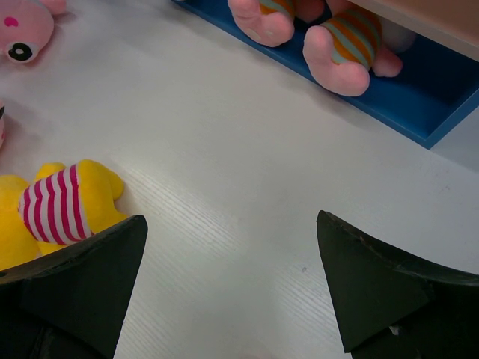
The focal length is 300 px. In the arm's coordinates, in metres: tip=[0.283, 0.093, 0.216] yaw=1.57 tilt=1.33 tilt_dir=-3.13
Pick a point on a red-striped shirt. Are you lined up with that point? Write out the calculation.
Red-striped shirt: pixel (50, 209)
Spot straight below the gripper: (245, 276)
Offset right in the image: about -0.183 m
Offset up in the image: about 0.053 m
Image right, in the arm's axes = (cos(yaw), sin(yaw)) = (cos(1.57), sin(1.57)) = (0.001, 1.000)
Image up, in the arm's axes = (-sin(yaw), cos(yaw)) = (-1.000, 0.001)
Move = offset right * image right + offset up * image up = -0.183 * (0.001, 1.000) + 0.053 * (-1.000, 0.001) = (-0.053, -0.183) m
Goal = tip + move = (0.283, 0.093) + (-0.053, -0.183) = (0.230, -0.090) m
Distance to move = sqrt((-0.053)^2 + (-0.183)^2) = 0.191 m
Lined up (within 0.02 m)? 0.191 >= 0.02, so no
